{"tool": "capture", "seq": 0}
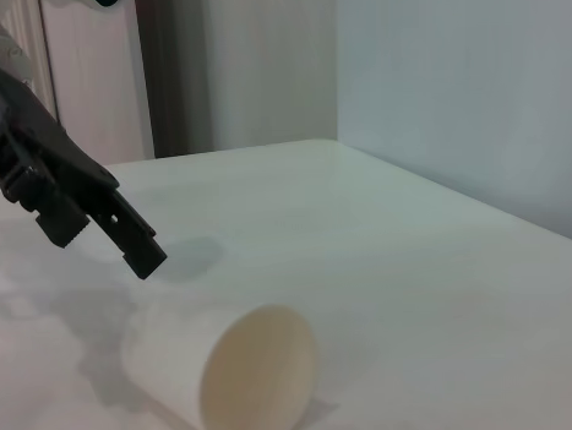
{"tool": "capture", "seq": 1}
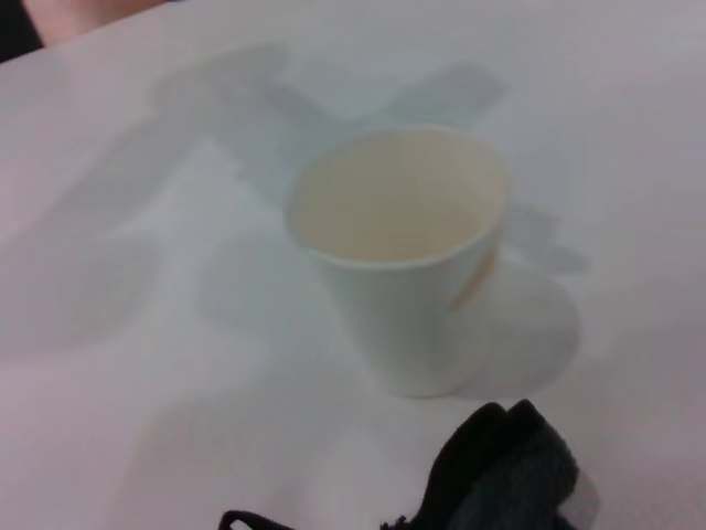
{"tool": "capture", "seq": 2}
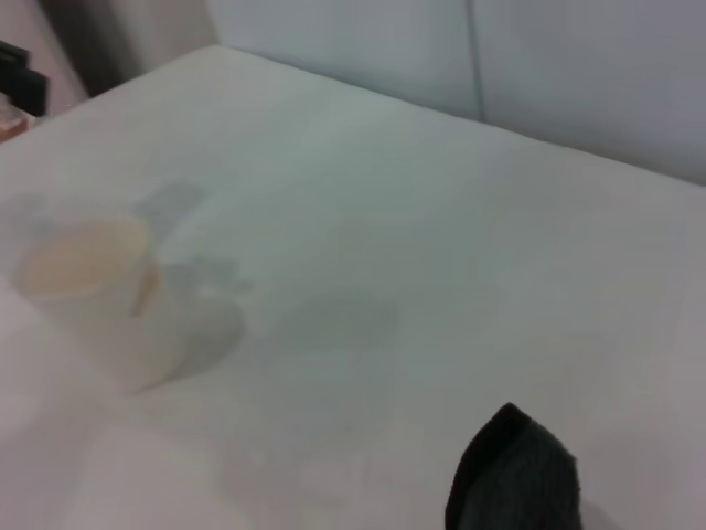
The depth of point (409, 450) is 29.8 cm.
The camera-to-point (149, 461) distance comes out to 32.9 cm.
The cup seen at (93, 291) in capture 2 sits 32.3 cm from the camera.
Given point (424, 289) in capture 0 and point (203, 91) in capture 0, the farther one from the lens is point (203, 91) in capture 0.
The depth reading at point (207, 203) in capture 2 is 51.1 cm.
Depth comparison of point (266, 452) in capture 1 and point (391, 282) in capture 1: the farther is point (266, 452) in capture 1.
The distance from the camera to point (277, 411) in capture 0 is 35.3 cm.
